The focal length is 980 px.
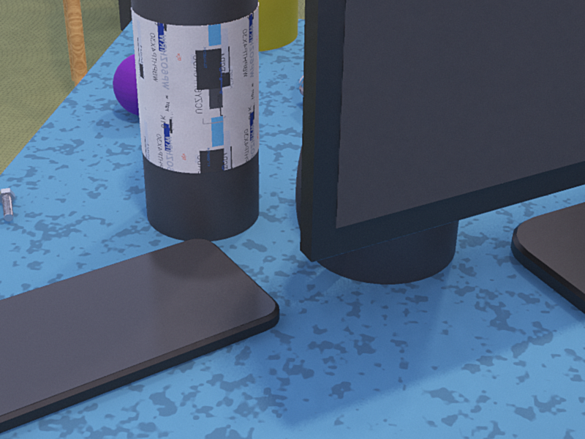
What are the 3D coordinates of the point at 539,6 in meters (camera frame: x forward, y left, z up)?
(0.322, -0.081, 0.070)

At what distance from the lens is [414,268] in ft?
1.538

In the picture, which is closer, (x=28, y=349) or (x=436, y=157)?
(x=436, y=157)

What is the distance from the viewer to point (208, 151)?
475 mm

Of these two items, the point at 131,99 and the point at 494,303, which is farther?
the point at 131,99

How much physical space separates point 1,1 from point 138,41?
8.732ft

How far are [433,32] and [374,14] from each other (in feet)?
0.079

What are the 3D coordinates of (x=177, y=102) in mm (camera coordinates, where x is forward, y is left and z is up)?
(462, 54, 55)

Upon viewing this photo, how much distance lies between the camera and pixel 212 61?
45.2 cm

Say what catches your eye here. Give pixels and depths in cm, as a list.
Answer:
- bolt (7, 203): 51.9 cm

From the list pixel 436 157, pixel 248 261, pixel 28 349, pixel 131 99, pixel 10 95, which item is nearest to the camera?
pixel 436 157

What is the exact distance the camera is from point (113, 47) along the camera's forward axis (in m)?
0.728

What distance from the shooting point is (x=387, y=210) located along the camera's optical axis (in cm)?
33.3

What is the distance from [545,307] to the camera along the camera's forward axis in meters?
0.457

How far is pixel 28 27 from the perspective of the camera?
9.022ft

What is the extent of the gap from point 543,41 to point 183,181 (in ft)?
0.690

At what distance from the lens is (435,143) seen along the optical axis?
32.9 centimetres

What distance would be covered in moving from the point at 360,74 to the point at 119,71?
336 millimetres
